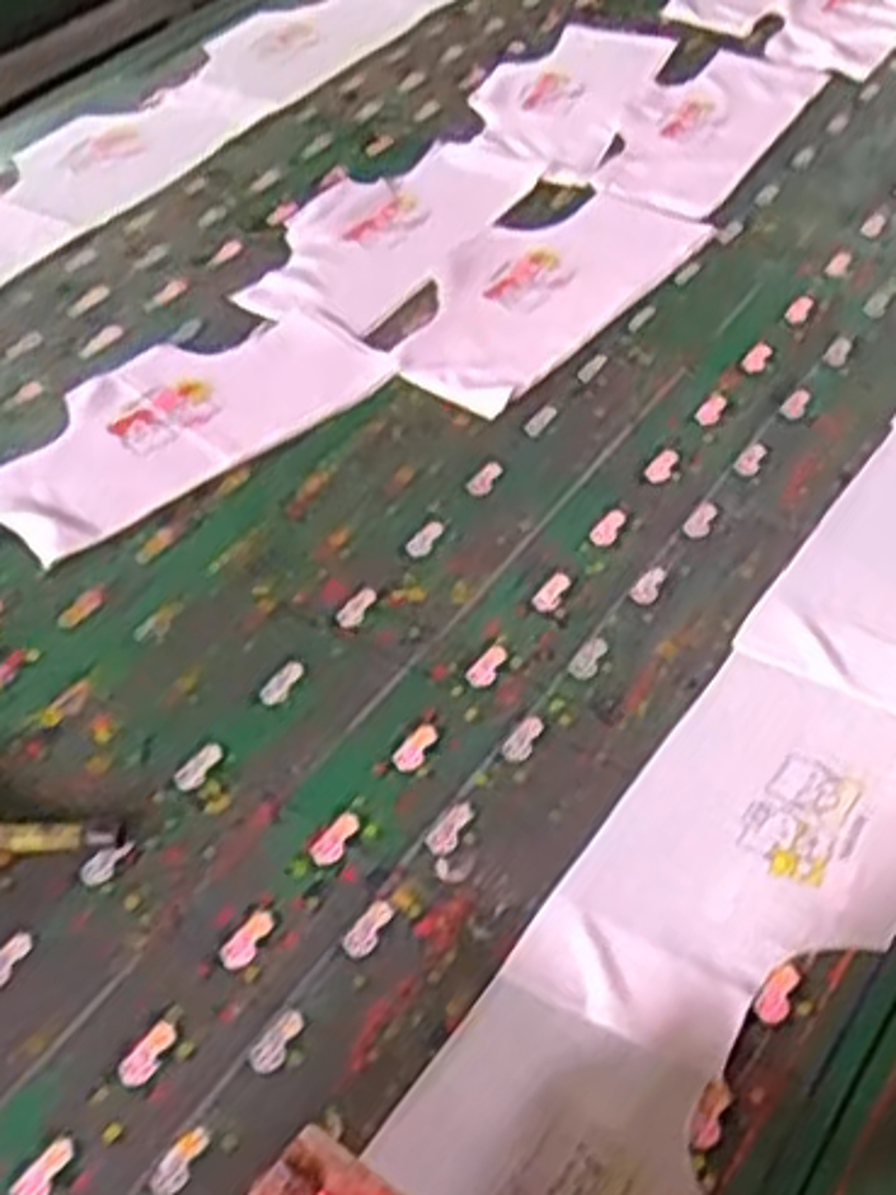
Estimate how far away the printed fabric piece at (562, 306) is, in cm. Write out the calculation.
Edges: (414, 384), (638, 203)
True size ~ 23.5 cm
Size in the image = sqrt((638 - 414)**2 + (384 - 203)**2) = 288 px
Focal length ~ 1370 px
Distance from the camera = focal length * true size / size in the image = 1370 * 23.5 / 288 = 111.8 cm
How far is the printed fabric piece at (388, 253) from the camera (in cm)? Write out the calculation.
Edges: (237, 300), (541, 171)
True size ~ 28.6 cm
Size in the image = sqrt((541 - 237)**2 + (300 - 171)**2) = 330 px
Distance from the camera = focal length * true size / size in the image = 1370 * 28.6 / 330 = 118.7 cm
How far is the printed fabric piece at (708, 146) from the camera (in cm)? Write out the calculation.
Edges: (593, 184), (825, 76)
True size ~ 24.2 cm
Size in the image = sqrt((825 - 593)**2 + (184 - 76)**2) = 256 px
Distance from the camera = focal length * true size / size in the image = 1370 * 24.2 / 256 = 129.5 cm
